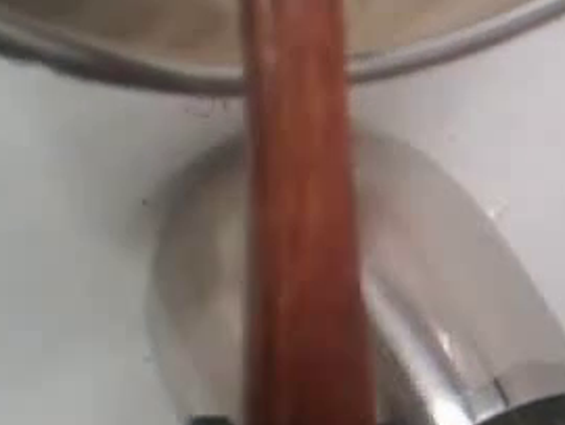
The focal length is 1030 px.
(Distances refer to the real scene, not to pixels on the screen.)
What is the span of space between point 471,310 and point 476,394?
1.7cm

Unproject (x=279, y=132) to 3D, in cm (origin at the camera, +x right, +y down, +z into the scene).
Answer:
(0.0, -0.7, 9.7)

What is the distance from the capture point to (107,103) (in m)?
0.184

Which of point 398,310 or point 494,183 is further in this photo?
point 494,183

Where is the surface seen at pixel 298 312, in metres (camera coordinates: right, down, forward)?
(0.002, 0.010, 0.099)

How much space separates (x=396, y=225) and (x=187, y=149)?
0.147 ft

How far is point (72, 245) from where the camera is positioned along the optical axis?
20.7 centimetres

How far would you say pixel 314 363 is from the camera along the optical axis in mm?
100

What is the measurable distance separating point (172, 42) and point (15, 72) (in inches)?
3.44

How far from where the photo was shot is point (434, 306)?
0.173m

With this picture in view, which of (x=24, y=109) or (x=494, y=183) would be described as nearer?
(x=24, y=109)

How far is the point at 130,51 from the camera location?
8.5cm

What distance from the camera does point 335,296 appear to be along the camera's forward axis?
0.327 ft

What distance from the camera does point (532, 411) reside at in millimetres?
202

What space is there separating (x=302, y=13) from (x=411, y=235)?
0.310 feet

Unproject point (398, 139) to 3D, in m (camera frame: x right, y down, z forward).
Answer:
(0.024, -0.015, 0.212)

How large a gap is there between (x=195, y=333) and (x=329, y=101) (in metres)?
0.098

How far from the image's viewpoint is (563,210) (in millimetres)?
301

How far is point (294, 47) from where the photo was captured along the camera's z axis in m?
0.095
